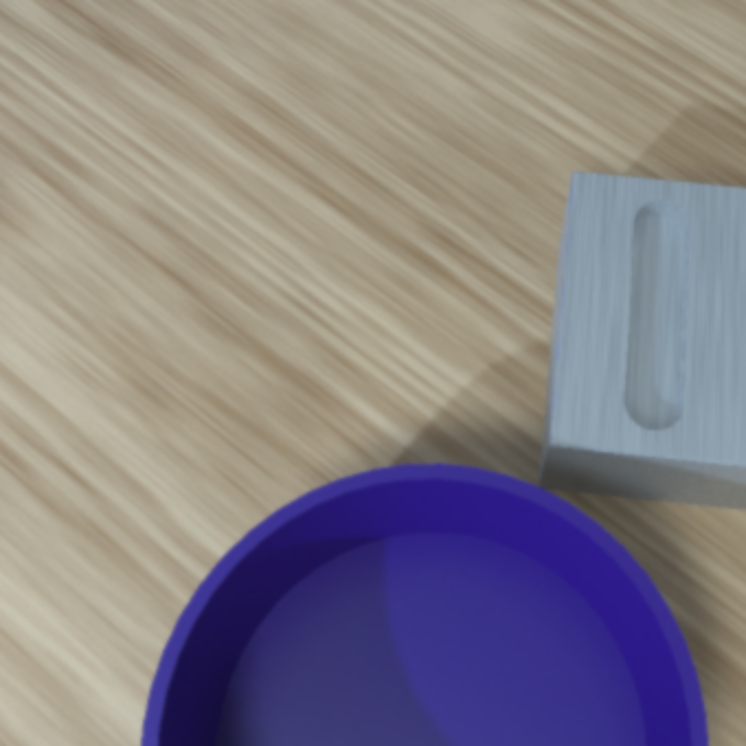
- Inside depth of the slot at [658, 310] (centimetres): 0.7 cm
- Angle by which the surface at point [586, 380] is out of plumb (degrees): 90 degrees
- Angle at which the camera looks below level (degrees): 69 degrees
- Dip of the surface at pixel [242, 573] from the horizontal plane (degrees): 87 degrees
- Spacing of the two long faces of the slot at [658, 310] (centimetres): 1.2 cm
